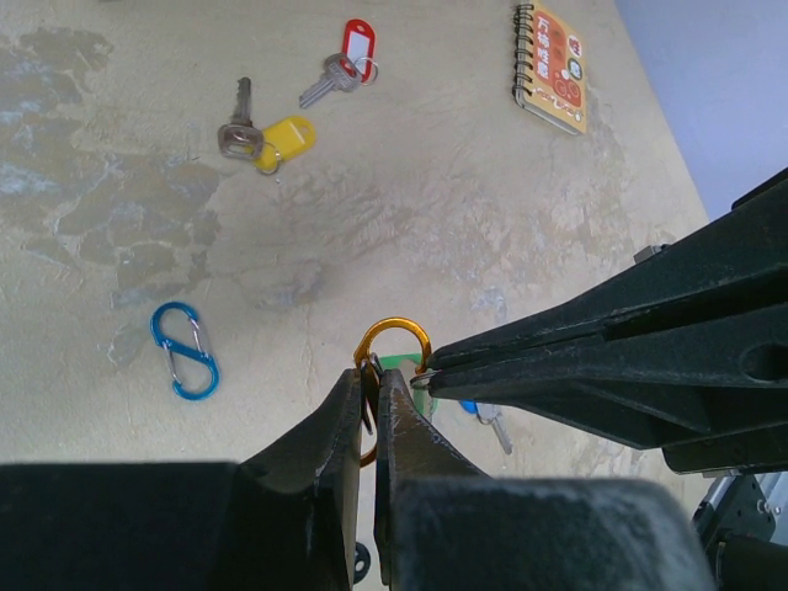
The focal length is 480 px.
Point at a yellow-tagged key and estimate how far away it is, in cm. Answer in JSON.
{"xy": [291, 136], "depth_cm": 29.2}
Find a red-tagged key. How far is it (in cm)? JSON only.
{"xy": [360, 36], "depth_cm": 33.0}
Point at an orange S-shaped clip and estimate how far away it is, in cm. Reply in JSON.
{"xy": [362, 353], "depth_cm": 14.9}
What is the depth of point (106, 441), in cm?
22.2
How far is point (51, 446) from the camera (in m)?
0.212
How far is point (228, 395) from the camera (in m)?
0.253
